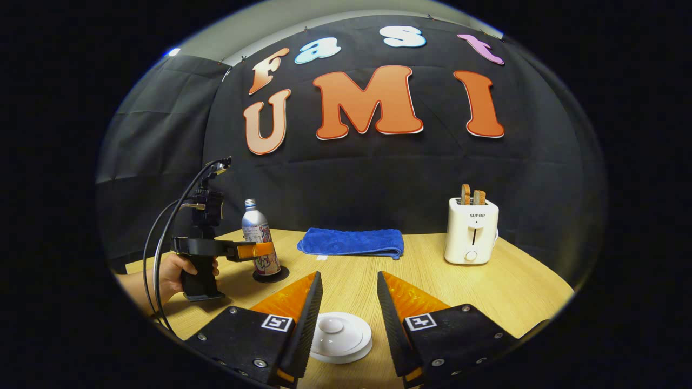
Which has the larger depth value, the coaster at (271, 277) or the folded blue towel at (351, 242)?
folded blue towel
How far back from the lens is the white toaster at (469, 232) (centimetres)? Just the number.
30.9
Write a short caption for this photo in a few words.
Grippers at a table beneath a "Fast UMI" sign
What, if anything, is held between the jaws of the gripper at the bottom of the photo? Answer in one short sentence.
The gripper's jaws are open and not holding anything.
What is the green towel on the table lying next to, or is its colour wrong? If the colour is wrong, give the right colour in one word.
Blue
